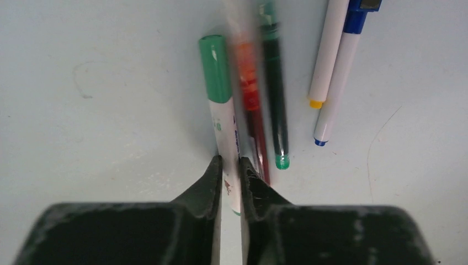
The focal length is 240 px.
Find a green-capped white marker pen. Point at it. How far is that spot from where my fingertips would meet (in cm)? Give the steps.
Where the fingertips would meet: pixel (231, 161), depth ~ 14.9 cm
Green-capped white marker pen: pixel (212, 43), depth ~ 10.5 cm
Forward = object depth - fingertip depth = 10.5 - 14.9 = -4.4 cm
Right of the fingertips ~ -0.8 cm
Down from the fingertips ~ -5.7 cm
Straight-line distance = sqrt(forward**2 + right**2 + down**2) = sqrt((-4.4)**2 + (-0.8)**2 + (-5.7)**2) = 7.2 cm
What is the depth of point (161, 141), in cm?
13.4
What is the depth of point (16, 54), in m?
0.095
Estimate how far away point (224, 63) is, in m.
0.111
